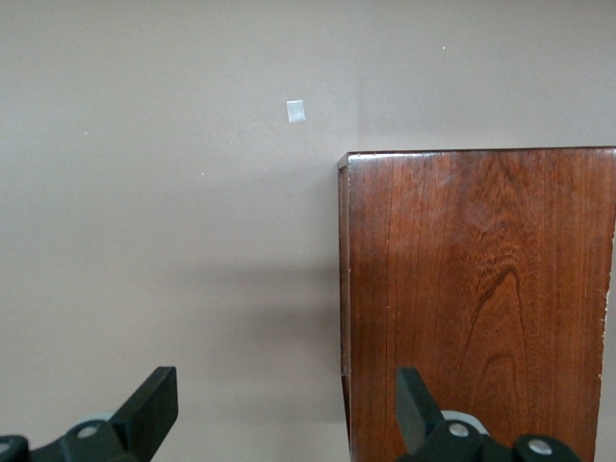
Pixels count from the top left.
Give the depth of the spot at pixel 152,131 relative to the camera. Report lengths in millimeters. 548 millimeters
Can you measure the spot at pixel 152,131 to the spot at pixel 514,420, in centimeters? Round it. 59 centimeters
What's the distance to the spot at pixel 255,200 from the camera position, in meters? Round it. 0.56 meters
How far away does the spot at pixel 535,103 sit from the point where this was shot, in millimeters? 535 millimeters
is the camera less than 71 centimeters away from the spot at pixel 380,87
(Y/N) Y
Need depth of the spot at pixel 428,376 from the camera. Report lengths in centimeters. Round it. 38 centimeters
